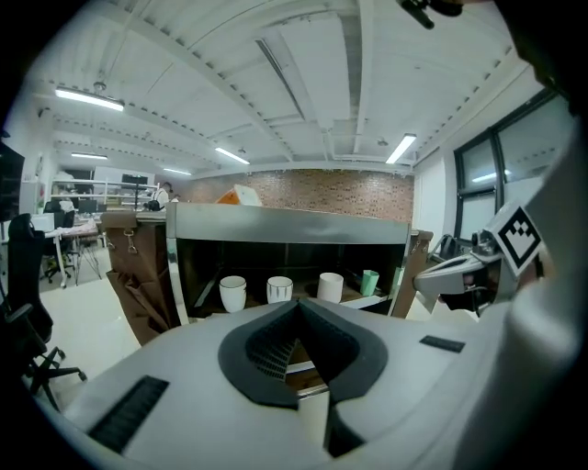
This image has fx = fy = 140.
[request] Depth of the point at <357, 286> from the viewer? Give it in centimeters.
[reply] 58.2 centimeters
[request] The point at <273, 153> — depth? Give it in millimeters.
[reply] 3632 millimeters
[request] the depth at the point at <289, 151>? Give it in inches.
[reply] 138.2 inches
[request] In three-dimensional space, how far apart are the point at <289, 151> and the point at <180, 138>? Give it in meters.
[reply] 2.893 meters
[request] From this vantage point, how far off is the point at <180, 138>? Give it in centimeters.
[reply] 240.6 centimeters
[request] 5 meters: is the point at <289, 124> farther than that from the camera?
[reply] no
